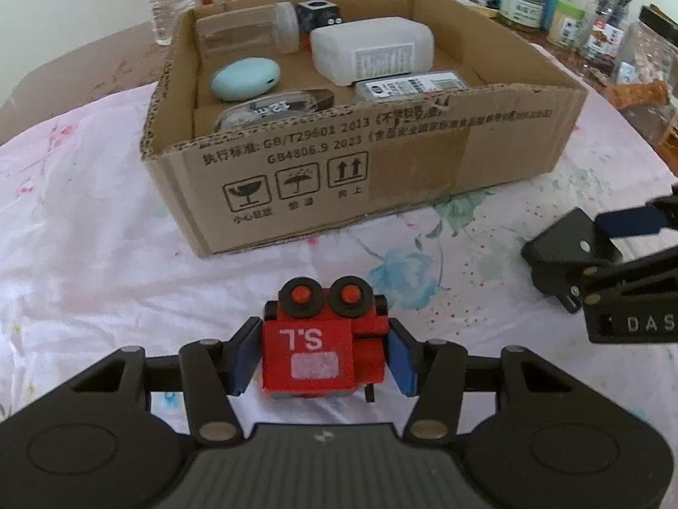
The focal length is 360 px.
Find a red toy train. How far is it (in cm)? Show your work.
Location: (323, 337)
Opposite edges: (321, 396), (328, 289)
Span in pixels = √((328 − 321)² + (396 − 289)²) = 107 px
True span ≈ 4.3 cm
Depth = focal length × true span ÷ span in pixels = 360 × 4.3 ÷ 107 = 14.5 cm
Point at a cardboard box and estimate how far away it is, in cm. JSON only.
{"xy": [278, 181], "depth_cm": 16.0}
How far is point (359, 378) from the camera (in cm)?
13.3
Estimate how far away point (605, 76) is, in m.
0.351
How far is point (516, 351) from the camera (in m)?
0.087
